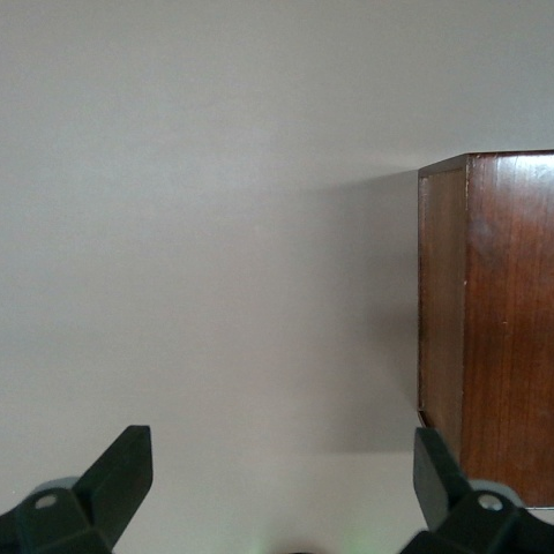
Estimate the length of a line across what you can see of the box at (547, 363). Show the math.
Physical size ≈ 33.5 cm
Edges: (547, 152), (547, 504)
Apparent size = 504 − 152 = 352 px
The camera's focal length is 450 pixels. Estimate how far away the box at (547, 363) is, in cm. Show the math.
Distance from the camera = focal length × physical size ÷ apparent size = 450 × 33.5 ÷ 352 = 42.8 cm
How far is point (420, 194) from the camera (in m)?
0.578
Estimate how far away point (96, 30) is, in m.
0.574
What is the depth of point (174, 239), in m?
0.618
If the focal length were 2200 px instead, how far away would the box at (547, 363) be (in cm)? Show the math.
Distance from the camera = focal length × physical size ÷ apparent size = 2200 × 33.5 ÷ 352 = 209.4 cm
